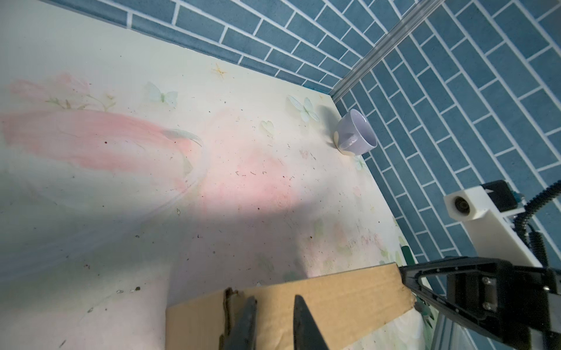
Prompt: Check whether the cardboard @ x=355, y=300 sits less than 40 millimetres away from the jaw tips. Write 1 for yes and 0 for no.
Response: 0

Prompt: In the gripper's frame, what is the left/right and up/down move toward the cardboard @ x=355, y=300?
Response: right 68 millimetres, down 57 millimetres

